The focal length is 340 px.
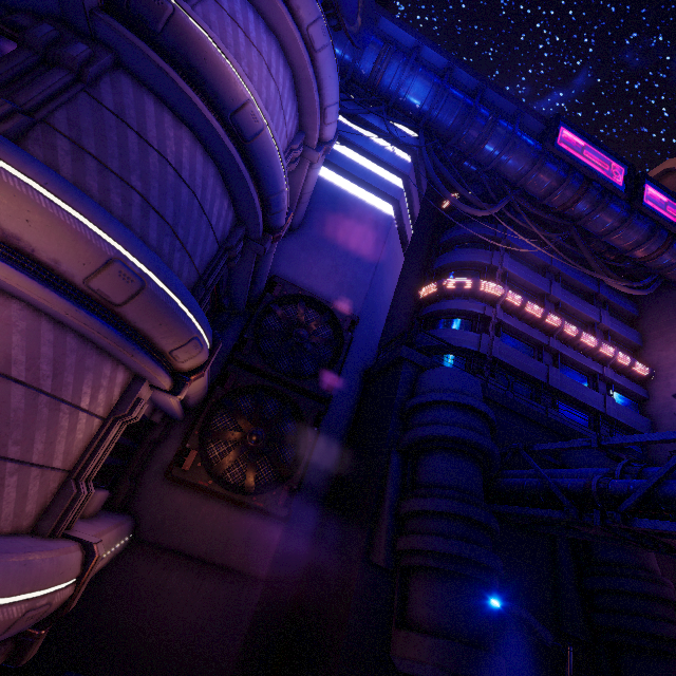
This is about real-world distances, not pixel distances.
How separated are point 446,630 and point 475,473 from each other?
4069mm

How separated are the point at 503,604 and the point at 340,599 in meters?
5.40

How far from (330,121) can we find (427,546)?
13.2 m

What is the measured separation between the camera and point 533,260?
27.2 m

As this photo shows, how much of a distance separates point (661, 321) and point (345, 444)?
28.4m

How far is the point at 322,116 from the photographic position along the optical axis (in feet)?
36.8

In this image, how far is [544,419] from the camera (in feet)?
49.4

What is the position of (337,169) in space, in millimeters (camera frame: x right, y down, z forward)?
(-30, -9665, 19391)

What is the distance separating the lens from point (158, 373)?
21.8ft

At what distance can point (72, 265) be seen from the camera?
15.9 feet

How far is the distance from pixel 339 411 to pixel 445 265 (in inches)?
667

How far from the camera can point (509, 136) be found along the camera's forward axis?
73.4 feet

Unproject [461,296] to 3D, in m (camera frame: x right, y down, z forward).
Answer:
(8.87, -3.01, 24.38)

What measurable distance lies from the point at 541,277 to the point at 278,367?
75.2 feet

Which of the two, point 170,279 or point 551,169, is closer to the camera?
point 170,279

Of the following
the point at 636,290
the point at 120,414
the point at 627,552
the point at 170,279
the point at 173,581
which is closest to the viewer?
the point at 170,279

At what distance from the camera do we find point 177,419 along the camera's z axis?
11.5m

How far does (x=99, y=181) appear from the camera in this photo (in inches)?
232

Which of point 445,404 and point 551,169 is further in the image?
point 551,169

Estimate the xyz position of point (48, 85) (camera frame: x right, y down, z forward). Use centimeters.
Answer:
(-480, -418, 559)

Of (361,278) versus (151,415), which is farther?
(361,278)

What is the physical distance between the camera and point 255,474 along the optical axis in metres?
11.5

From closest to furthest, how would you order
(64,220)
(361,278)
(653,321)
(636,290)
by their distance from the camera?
1. (64,220)
2. (361,278)
3. (636,290)
4. (653,321)
